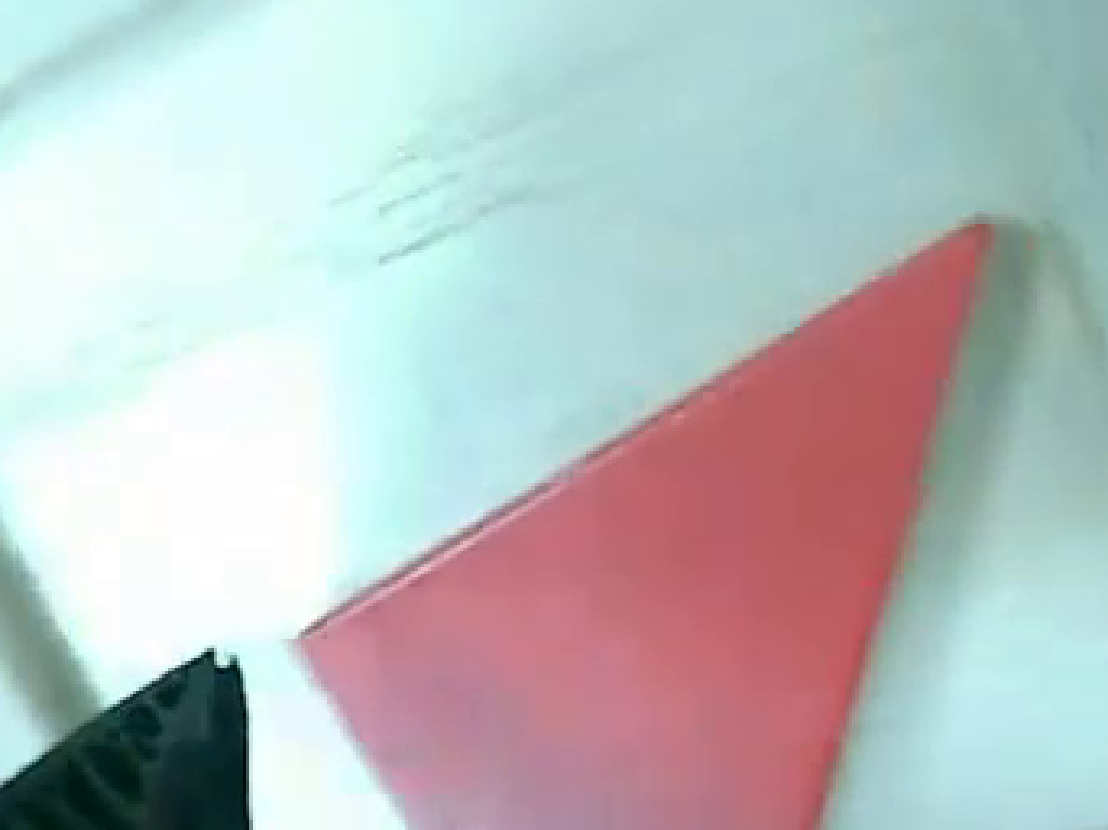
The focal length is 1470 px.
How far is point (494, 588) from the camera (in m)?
0.137
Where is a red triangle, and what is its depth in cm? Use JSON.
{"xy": [597, 698], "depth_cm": 13.8}
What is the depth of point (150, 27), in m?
0.127
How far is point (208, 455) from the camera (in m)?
0.145
